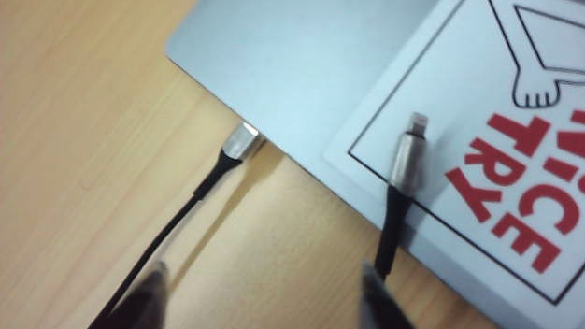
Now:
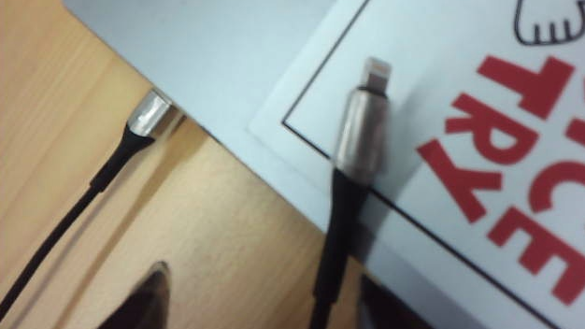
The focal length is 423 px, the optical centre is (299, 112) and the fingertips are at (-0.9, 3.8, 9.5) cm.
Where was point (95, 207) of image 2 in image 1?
[193, 211]
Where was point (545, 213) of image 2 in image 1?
[528, 217]
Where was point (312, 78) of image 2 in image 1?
[370, 122]
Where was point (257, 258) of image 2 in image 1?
[323, 250]
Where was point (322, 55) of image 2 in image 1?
[377, 107]
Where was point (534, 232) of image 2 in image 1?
[521, 228]
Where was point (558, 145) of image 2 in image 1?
[538, 174]
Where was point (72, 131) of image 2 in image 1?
[167, 153]
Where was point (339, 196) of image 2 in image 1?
[391, 205]
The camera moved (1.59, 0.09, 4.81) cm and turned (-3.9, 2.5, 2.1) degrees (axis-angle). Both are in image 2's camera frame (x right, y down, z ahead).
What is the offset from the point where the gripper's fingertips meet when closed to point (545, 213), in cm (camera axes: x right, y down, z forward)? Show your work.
Match in image 1: (528, 217)
Lens distortion: small
With the camera's turn undone = (528, 217) rotated by (3.9, -2.5, -2.1) degrees = (505, 177)
Parallax in x = 505 - 545 = -40 px
Pixels from centre = 505 - 299 = 206 px
Depth = (focal length · move right - pixels from centre · move ahead) / parallax = (423 · 1.59 - 206 · 4.81) / (-40) = (672.57 - 990.86) / (-40) = -318.29 / (-40) = 8.0 cm
Right of the camera = (x - centre x) · depth / focal length = (545 - 299) · 8.0 / 423 = 4.7 cm
Down from the camera = (y - centre y) · depth / focal length = (213 - 112) · 8.0 / 423 = 1.9 cm
Offset = (right, down, depth) - fingertips = (4.7, 1.9, 8.0) - (-0.9, 3.8, 9.5) = (5.6, -1.9, -1.5) cm
Between the fingers? no
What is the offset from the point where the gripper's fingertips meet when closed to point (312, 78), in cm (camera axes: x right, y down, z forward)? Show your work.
Match in image 1: (370, 122)
Lens distortion: small
With the camera's turn undone = (370, 122) rotated by (3.9, -2.5, -2.1) degrees = (351, 91)
Parallax in x = 351 - 312 = 39 px
Pixels from centre = 351 - 299 = 52 px
Depth = (focal length · move right - pixels from centre · move ahead) / parallax = (423 · 1.59 - 52 · 4.81) / 39 = (672.57 - 250.12) / 39 = 422.45 / 39 = 10.8 cm
Right of the camera = (x - centre x) · depth / focal length = (312 - 299) · 10.8 / 423 = 0.3 cm
Down from the camera = (y - centre y) · depth / focal length = (78 - 112) · 10.8 / 423 = -0.9 cm
Offset = (right, down, depth) - fingertips = (0.3, -0.9, 10.8) - (-0.9, 3.8, 9.5) = (1.2, -4.7, 1.3) cm
Between the fingers? no
